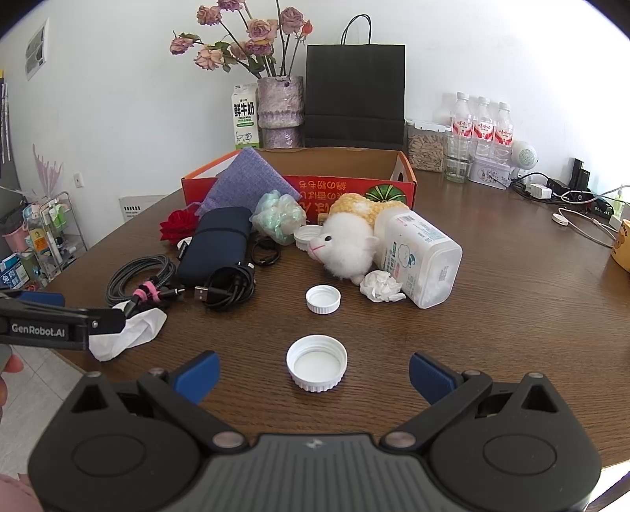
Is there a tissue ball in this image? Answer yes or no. Yes.
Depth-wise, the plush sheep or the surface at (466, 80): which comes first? The plush sheep.
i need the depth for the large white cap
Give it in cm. 19.8cm.
